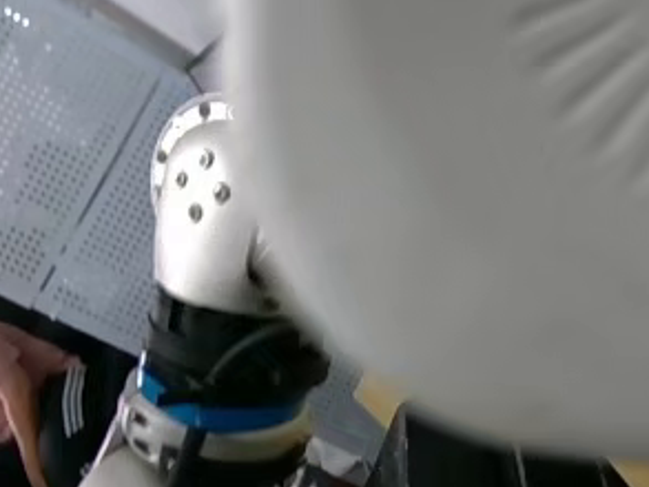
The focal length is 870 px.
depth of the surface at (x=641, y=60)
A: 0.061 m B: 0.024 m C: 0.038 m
A: 0.061 m
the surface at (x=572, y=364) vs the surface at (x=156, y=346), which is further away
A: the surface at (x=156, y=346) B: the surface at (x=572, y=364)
A: the surface at (x=156, y=346)
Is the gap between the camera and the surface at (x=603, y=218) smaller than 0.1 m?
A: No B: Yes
B: Yes
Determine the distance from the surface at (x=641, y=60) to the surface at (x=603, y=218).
0.011 m.
